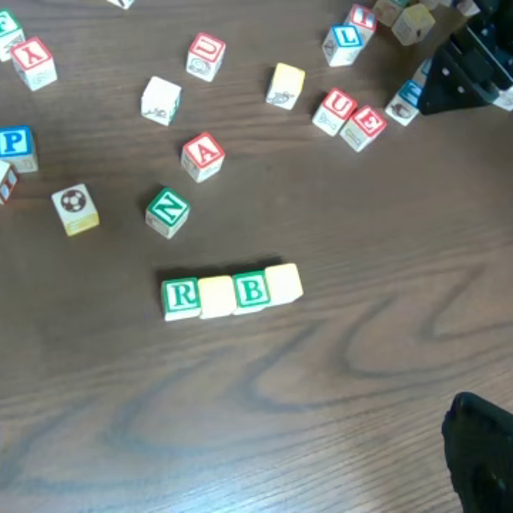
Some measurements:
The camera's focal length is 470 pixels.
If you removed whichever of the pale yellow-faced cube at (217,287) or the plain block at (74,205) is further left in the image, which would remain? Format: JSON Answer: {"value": "the pale yellow-faced cube"}
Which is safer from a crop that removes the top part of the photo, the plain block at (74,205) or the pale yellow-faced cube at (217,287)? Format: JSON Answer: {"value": "the pale yellow-faced cube"}
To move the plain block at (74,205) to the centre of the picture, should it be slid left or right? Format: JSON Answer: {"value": "right"}
